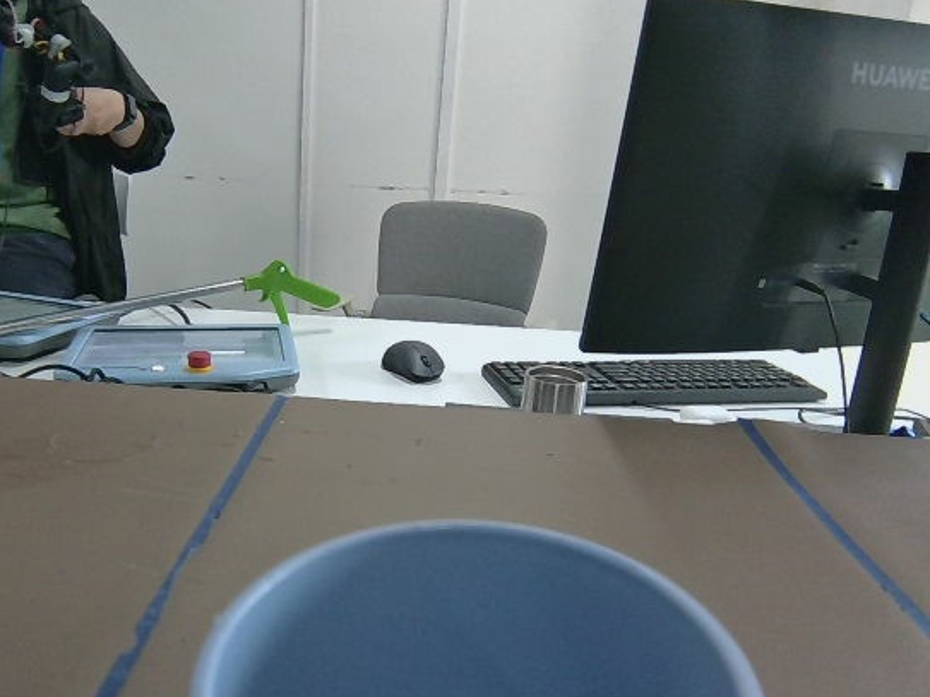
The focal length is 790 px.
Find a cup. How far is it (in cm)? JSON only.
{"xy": [425, 661], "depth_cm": 15.6}
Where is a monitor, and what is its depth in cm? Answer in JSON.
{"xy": [776, 120], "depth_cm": 69.5}
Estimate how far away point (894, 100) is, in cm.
72.1
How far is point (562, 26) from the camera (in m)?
2.326
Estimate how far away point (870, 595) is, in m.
0.440
